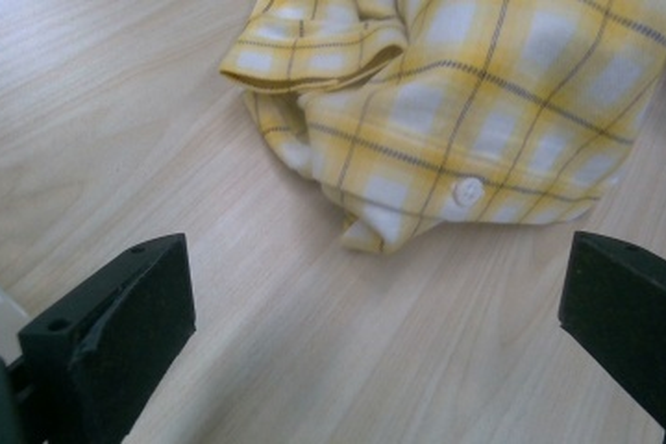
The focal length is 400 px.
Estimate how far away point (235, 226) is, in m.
0.158
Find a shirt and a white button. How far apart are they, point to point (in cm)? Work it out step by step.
Shirt: at (463, 102), depth ≈ 11.8 cm
White button: at (467, 191), depth ≈ 13.5 cm
Offset across the image ≈ 2.6 cm
Depth offset = 13.5 - 11.8 = 1.7 cm
Straight-line distance = √(offset across the image² + depth offset²) = √(2.6² + 1.7²) = 3.1 cm
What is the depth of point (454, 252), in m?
0.174
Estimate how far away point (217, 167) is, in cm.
16.8
